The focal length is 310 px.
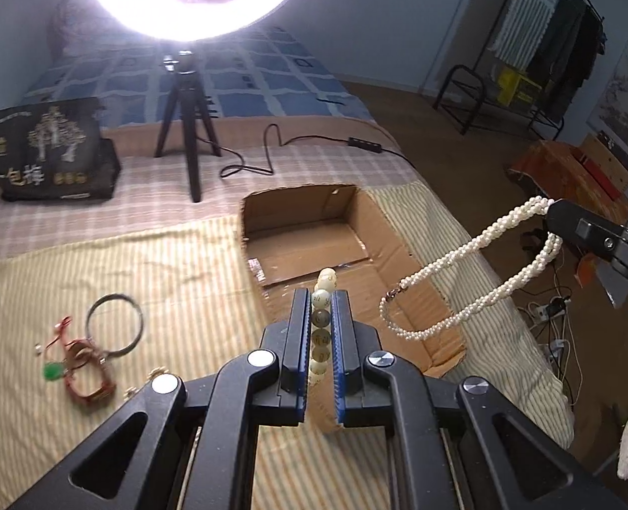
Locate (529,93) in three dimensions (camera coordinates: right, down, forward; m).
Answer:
(1.581, -1.125, 1.609)

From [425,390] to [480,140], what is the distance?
82.13 inches

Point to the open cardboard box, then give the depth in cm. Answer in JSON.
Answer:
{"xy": [318, 245], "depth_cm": 39.8}

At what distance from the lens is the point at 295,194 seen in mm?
373

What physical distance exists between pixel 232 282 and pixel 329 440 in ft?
0.659

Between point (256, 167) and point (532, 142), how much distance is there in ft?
8.853

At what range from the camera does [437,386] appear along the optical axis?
7.4cm

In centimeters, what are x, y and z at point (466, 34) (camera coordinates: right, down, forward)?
(110.6, -154.4, 158.4)

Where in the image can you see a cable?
(315, 137)

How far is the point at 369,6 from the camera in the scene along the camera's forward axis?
132.8 centimetres

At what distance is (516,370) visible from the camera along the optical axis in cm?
34.3

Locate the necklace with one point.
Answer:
(458, 285)

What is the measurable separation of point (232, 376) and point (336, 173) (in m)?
0.477

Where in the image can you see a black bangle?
(114, 323)

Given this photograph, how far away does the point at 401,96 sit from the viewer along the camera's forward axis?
1822 millimetres

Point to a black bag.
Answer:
(48, 155)

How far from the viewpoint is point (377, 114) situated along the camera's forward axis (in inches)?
59.97

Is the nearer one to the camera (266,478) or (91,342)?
(266,478)

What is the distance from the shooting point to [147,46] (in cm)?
76.3

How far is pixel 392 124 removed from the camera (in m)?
1.491

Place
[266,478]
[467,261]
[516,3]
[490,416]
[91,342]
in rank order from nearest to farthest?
[490,416] → [266,478] → [91,342] → [467,261] → [516,3]

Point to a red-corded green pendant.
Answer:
(51, 371)

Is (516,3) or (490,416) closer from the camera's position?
(490,416)
